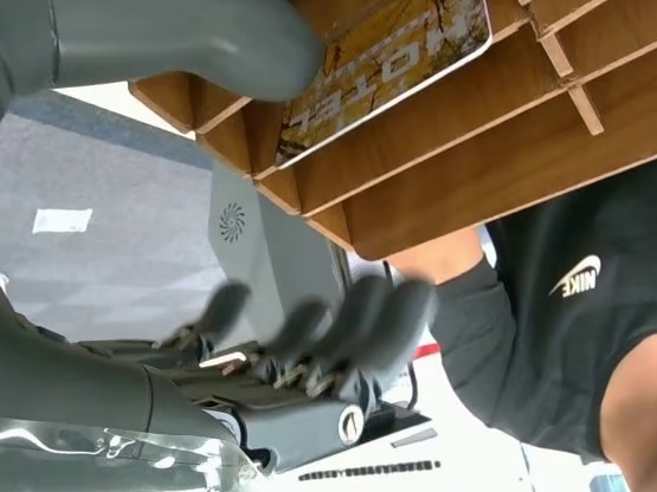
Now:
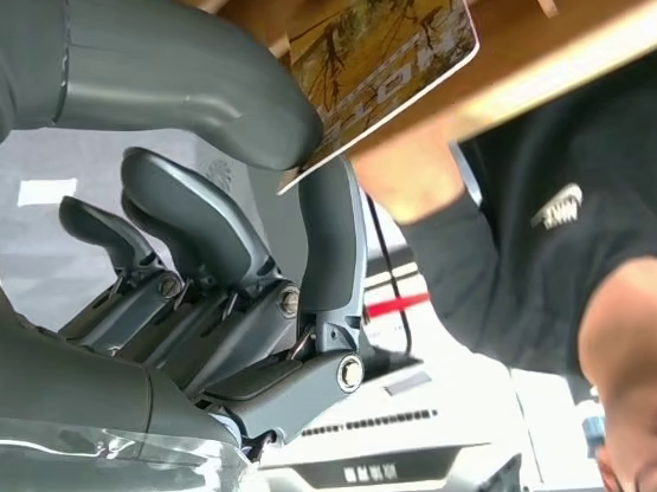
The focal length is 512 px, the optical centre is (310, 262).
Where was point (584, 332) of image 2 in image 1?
[605, 407]
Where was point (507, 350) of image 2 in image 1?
[523, 426]
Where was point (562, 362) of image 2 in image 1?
[582, 439]
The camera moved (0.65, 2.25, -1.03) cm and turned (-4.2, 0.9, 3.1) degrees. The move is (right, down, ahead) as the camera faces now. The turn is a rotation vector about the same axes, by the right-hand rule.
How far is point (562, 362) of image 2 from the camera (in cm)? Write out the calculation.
Same point in image 1: (582, 439)
Lens distortion: small
Without the rotation = (582, 439) rotated by (4.2, -0.9, -3.1) degrees = (574, 383)
Parallax in y = 383 - 362 = 21 px
Pixels from centre = 383 - 262 = 121 px
Depth = (focal length · move down - pixels from centre · move ahead) / parallax = (512 · 2.25 - 121 · (-1.03)) / 21 = (1152 - (-124.63)) / 21 = 1276.63 / 21 = 60.8 cm
